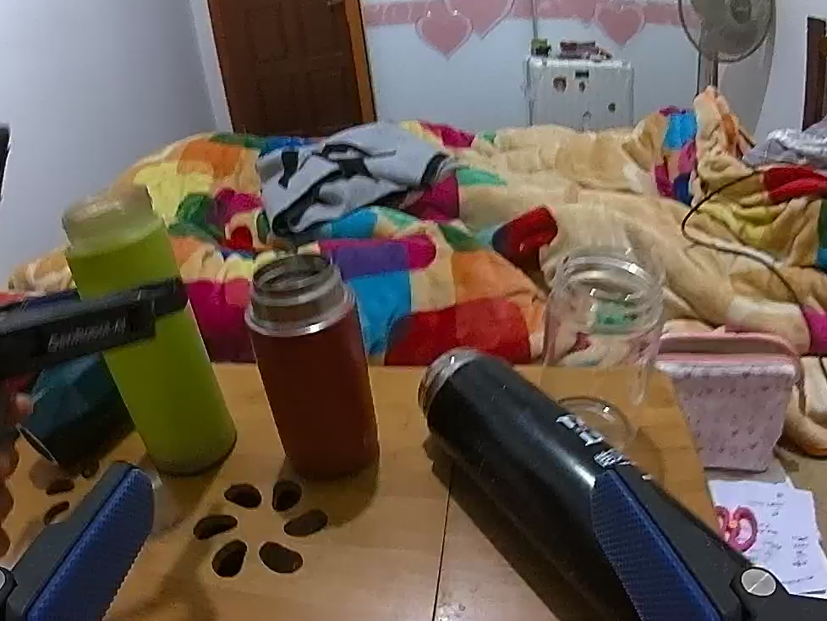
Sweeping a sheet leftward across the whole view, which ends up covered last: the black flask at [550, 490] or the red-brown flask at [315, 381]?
The red-brown flask.
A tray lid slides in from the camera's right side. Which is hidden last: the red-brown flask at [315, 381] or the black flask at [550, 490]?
The red-brown flask.
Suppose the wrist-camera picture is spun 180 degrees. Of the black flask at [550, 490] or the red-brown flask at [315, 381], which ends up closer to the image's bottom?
The red-brown flask.
